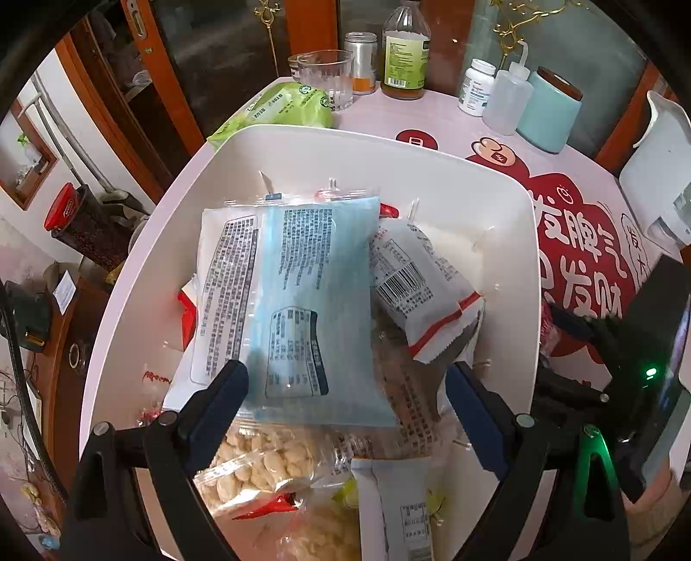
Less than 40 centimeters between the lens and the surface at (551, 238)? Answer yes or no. yes
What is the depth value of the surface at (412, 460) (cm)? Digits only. 13.7
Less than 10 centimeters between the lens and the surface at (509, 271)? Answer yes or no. no
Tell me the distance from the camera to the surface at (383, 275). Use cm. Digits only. 16.2
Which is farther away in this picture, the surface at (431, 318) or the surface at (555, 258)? surface at (555, 258)
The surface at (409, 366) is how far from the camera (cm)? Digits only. 15.7
